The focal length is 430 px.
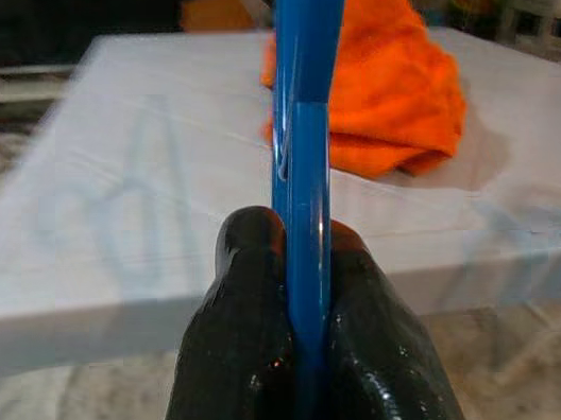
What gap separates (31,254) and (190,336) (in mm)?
229

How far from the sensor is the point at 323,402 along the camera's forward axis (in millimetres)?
64

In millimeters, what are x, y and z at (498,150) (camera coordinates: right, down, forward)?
(206, -57, 418)

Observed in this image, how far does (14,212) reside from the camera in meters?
0.289

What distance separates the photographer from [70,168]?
349mm

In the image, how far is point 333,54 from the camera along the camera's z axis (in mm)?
73

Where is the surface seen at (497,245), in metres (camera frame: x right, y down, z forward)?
(0.136, 0.022, 0.278)

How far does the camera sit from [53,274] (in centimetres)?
23.3

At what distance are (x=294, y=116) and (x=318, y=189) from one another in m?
0.014

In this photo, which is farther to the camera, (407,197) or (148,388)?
(148,388)

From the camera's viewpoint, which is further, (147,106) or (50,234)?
(147,106)

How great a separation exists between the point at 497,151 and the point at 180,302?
336 mm

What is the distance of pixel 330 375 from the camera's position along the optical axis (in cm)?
6.3

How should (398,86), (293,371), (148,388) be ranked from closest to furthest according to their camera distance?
(293,371) → (398,86) → (148,388)

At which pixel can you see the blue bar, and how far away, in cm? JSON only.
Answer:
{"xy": [307, 171], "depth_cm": 7.2}

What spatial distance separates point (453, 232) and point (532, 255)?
0.047 metres

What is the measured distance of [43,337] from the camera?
21.3cm

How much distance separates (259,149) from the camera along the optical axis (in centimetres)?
39.7
